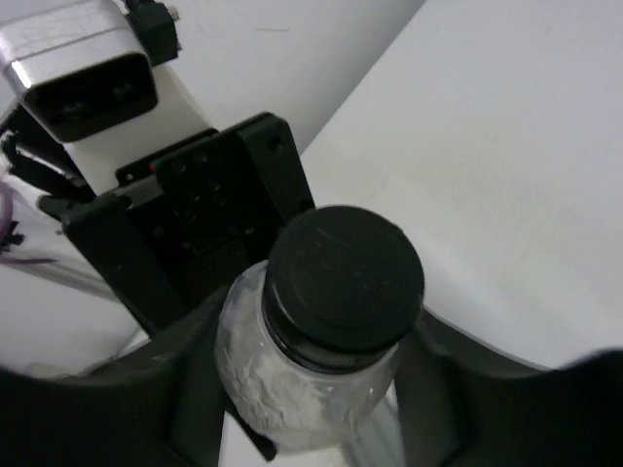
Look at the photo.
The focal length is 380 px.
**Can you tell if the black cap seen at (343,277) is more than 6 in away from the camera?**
No.

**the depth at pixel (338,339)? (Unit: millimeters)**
Looks like 84 mm.

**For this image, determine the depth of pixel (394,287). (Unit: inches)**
Estimated at 3.5 in.

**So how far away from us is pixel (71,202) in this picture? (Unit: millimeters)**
It's roughly 282 mm from the lens.

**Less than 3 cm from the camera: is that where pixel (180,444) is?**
No.

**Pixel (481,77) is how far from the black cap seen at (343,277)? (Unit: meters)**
Around 0.537 m, point to point.

